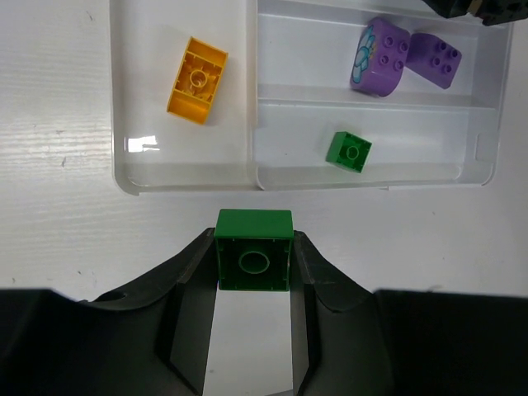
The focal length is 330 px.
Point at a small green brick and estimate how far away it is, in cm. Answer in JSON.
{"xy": [348, 151], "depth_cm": 31.9}
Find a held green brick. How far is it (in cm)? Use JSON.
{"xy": [253, 238], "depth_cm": 12.8}
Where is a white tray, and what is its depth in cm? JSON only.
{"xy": [190, 153], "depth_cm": 29.6}
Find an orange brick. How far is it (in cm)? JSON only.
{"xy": [197, 80], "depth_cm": 25.3}
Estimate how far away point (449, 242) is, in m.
0.398
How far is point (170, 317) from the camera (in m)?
0.073
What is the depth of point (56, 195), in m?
0.274
